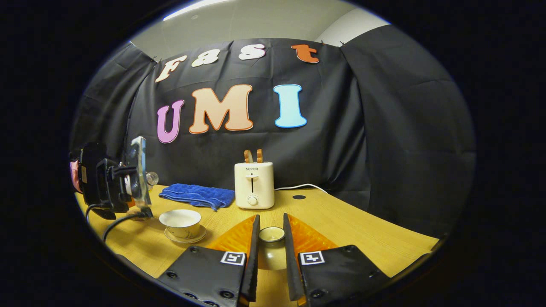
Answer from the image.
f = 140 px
### Which is at less depth: the teacup lid at x=271, y=235 or pixel x=243, y=209?
1: the teacup lid at x=271, y=235 2: pixel x=243, y=209
1

### Could you estimate how far pixel x=379, y=139 is from the camera?
1: 28.2 centimetres 2: 59.3 centimetres
2

### Along the viewing direction, how far away is pixel x=277, y=103?
1: 8.3 centimetres 2: 37.8 centimetres 3: 80.6 centimetres 4: 17.7 centimetres
3

### distance from camera to pixel x=157, y=141?
1: 124.8 centimetres 2: 44.0 centimetres 3: 74.1 centimetres
3

### Checking: how far is pixel x=183, y=88 from my camera right now?
1: 124.7 centimetres 2: 74.9 centimetres 3: 45.0 centimetres 4: 27.0 centimetres
2

### How far is pixel x=167, y=215 from the teacup lid at x=271, y=235?
1: 25.9 centimetres 2: 38.1 centimetres
1

